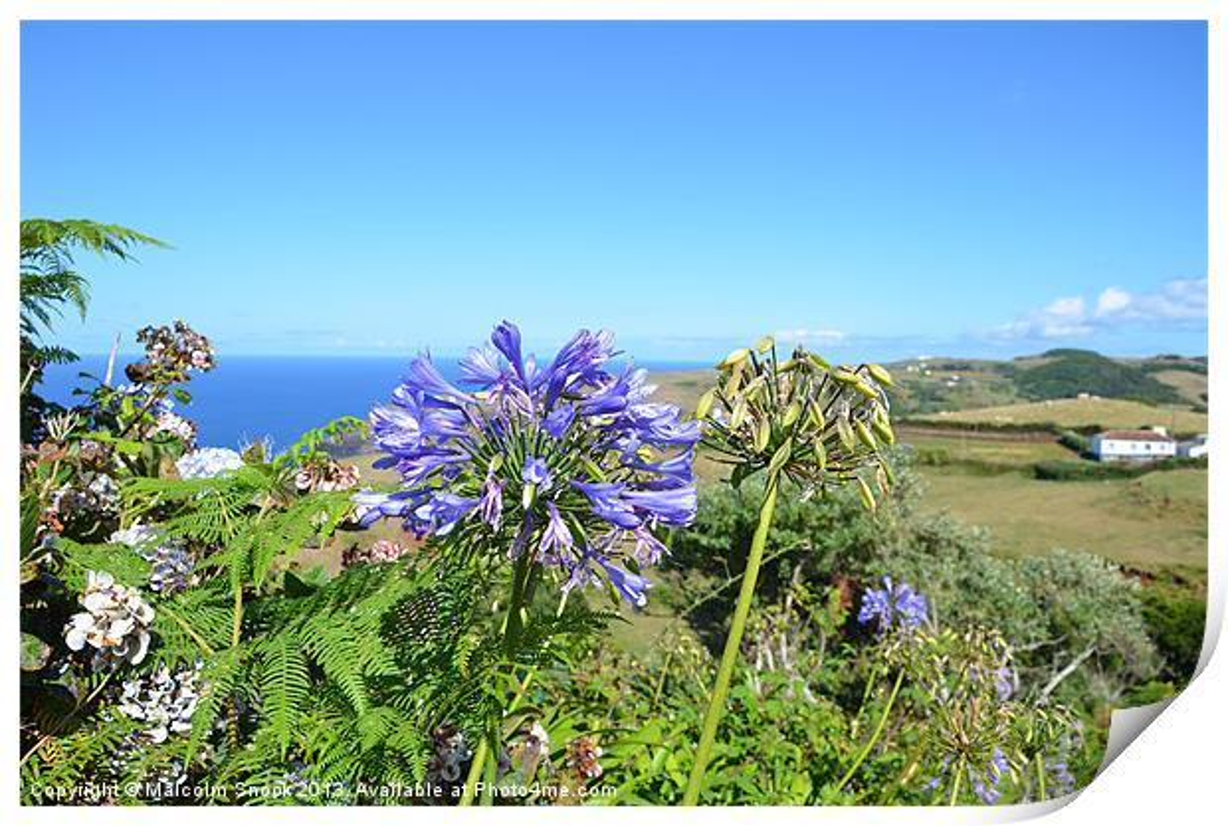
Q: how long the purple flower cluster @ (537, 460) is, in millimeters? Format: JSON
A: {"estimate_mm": 192}
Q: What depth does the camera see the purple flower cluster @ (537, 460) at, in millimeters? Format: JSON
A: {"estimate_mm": 881}
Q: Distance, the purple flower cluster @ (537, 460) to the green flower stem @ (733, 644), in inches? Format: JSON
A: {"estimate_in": 6.2}
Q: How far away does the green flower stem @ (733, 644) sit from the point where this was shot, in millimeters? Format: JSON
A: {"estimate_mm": 894}
